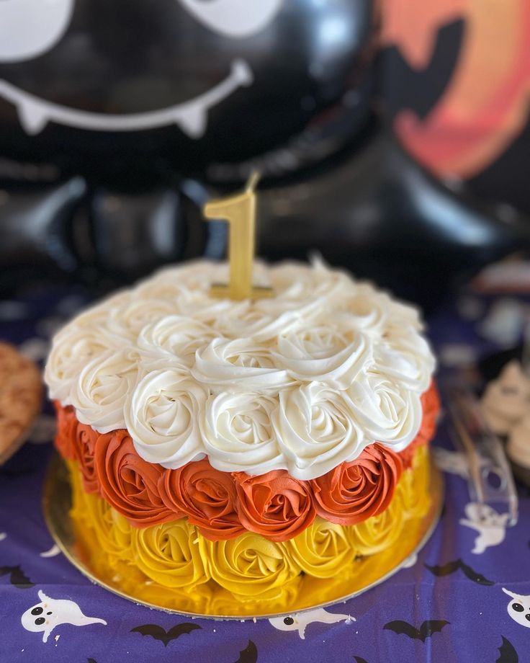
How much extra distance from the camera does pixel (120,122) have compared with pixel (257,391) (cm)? 22.4
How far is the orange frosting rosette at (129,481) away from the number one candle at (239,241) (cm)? 17.5
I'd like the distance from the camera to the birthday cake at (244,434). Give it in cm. 49.1
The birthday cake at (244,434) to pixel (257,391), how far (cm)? 2.8
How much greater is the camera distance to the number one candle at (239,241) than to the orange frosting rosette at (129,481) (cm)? 9.2
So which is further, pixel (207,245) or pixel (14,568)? pixel (207,245)
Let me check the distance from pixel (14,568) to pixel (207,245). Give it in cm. 33.3
